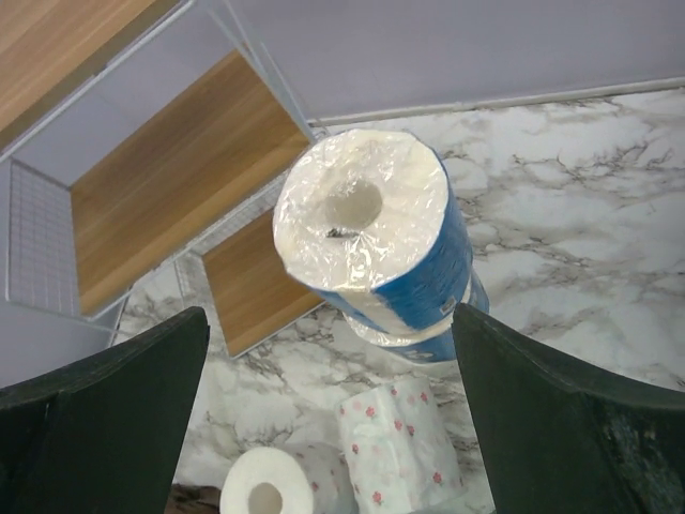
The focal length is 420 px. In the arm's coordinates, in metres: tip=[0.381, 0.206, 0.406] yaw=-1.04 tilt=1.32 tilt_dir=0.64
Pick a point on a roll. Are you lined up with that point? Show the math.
Roll: pixel (369, 229)
Where the gripper would land if it went straight down: (478, 403)
Offset right in the image ≈ -0.005 m
Offset up in the image ≈ 0.066 m
Image right, in the arm's axes = (cos(yaw), sin(yaw)) = (cos(-1.04), sin(-1.04)) = (0.506, -0.862)
Image up, in the arm's axes = (-sin(yaw), cos(yaw)) = (0.862, 0.506)
Move = offset right × image right + offset up × image up = -0.005 × (0.506, -0.862) + 0.066 × (0.862, 0.506) = (0.054, 0.038) m
New position = tip + move = (0.381, 0.206) + (0.054, 0.038) = (0.435, 0.244) m
Length of the move = √(0.054² + 0.038²) = 0.066 m
Lined up (within 0.02 m)? 0.066 ≥ 0.02, so no
